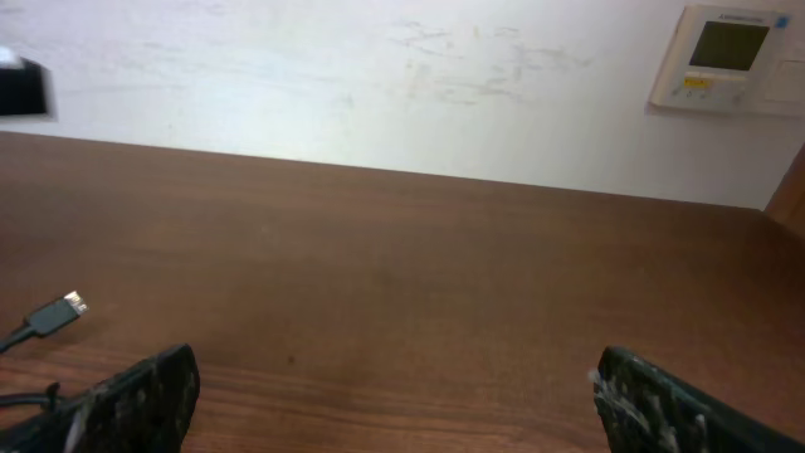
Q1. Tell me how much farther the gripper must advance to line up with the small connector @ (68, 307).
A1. around 16.6 cm

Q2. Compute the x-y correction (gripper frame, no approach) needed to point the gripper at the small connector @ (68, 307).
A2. 23.9 cm left / 10.4 cm down

